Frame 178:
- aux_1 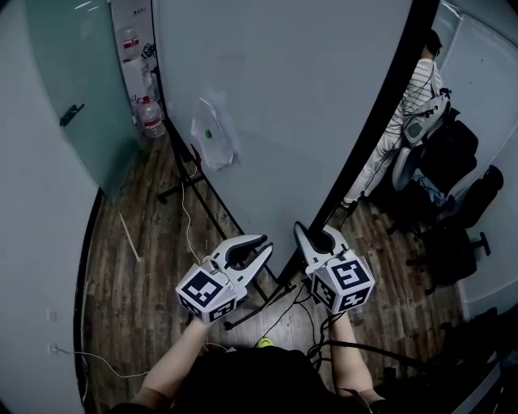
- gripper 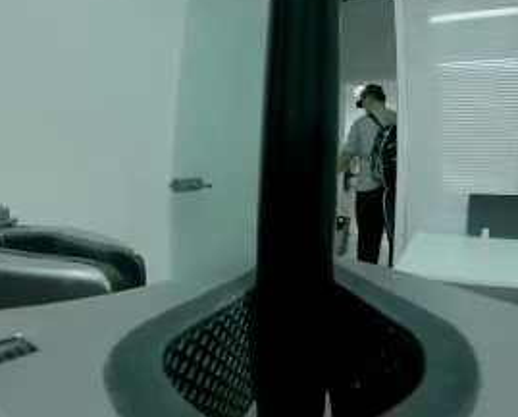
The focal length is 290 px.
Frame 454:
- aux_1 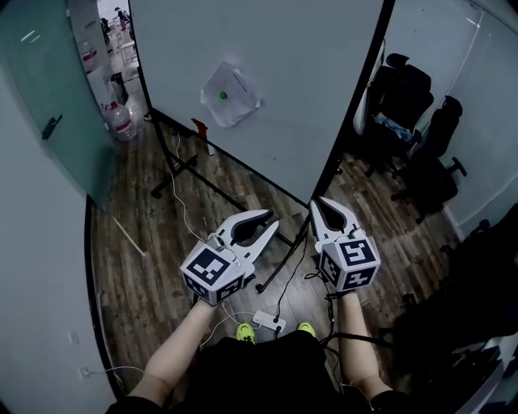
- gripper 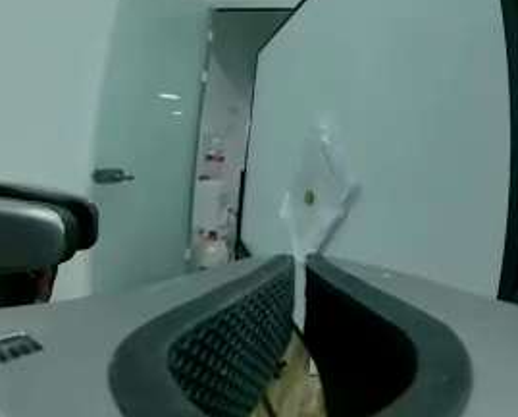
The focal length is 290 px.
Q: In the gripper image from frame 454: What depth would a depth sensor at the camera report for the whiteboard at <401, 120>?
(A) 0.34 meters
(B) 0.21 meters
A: (A)
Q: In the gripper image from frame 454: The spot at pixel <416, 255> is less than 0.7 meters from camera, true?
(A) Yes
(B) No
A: (A)
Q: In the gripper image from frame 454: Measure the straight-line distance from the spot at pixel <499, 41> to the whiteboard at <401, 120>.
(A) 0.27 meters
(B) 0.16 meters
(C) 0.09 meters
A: (B)
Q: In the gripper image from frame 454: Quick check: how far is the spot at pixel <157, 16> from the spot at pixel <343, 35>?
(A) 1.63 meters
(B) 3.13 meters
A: (A)
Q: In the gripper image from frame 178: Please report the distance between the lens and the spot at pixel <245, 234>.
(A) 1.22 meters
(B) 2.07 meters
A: (B)
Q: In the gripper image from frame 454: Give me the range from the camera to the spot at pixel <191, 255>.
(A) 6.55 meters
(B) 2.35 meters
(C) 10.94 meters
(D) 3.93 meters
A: (B)
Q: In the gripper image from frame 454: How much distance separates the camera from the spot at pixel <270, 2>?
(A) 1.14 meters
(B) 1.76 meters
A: (B)
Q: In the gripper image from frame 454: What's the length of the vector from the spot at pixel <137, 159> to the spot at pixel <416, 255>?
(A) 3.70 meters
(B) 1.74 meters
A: (B)
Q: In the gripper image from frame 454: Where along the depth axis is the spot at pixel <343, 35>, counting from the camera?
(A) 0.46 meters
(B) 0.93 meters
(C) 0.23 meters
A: (A)
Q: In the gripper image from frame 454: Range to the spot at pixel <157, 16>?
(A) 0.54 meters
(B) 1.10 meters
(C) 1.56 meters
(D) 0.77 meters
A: (C)
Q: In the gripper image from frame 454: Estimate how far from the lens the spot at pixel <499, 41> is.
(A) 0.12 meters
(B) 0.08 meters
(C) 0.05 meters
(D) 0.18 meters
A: (D)
